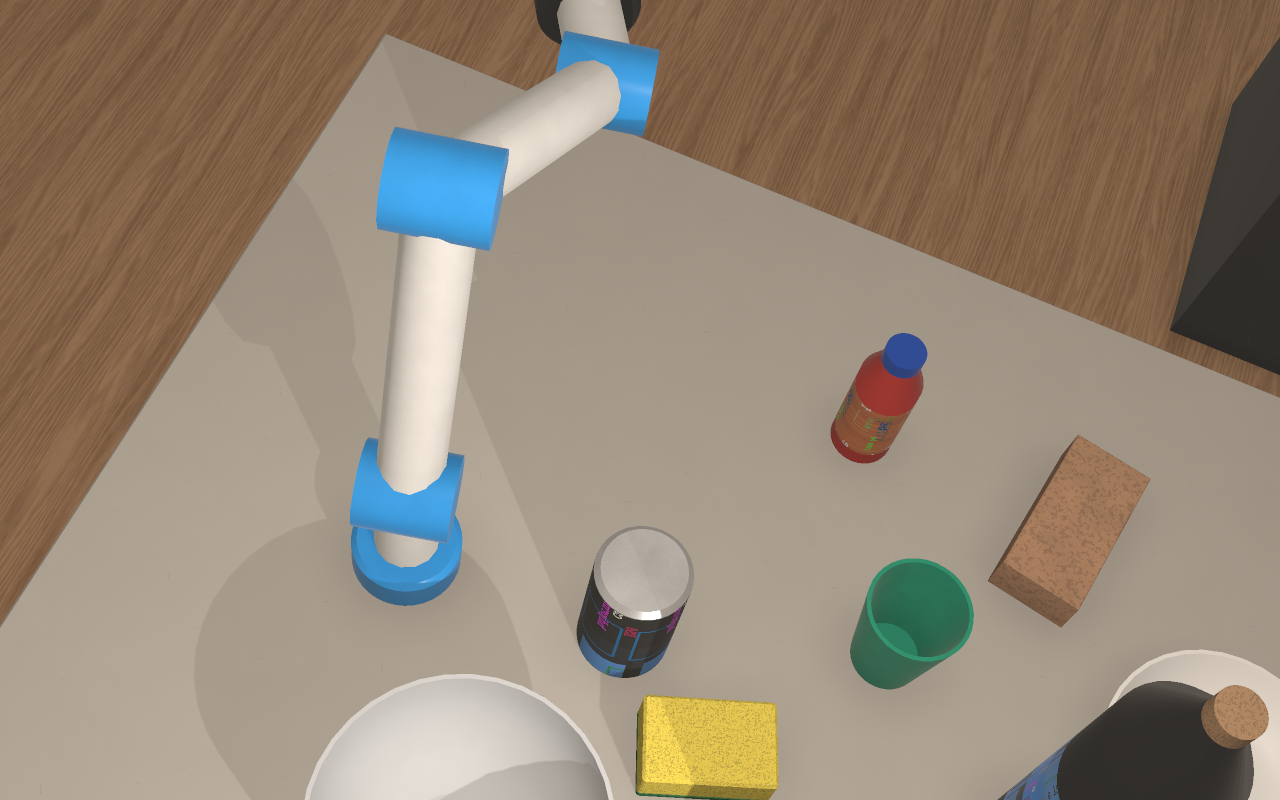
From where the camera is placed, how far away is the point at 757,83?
2.344 meters

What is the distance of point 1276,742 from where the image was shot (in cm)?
119.2

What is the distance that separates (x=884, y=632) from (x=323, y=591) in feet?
1.326

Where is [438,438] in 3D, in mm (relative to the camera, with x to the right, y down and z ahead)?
(-126, 24, 1035)

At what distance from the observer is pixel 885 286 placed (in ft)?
4.434

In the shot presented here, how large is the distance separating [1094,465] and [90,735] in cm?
74.7

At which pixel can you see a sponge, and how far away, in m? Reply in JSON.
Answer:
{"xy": [706, 748], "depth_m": 1.106}

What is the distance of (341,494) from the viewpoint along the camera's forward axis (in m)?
1.200

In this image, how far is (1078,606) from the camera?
1193 millimetres

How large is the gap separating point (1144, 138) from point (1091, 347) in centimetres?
115.3

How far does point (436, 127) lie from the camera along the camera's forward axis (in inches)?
53.85

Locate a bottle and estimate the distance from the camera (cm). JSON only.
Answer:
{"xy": [1157, 749], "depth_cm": 90.7}

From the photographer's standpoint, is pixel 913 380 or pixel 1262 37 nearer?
pixel 913 380

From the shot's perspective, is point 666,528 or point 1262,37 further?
point 1262,37

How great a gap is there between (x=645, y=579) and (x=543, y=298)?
1.038 ft

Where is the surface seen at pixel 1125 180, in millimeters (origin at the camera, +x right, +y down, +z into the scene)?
(691, -313, 2349)

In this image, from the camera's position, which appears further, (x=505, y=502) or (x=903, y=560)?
(x=505, y=502)

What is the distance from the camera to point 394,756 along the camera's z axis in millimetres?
1090

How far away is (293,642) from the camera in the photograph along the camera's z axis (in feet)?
3.749
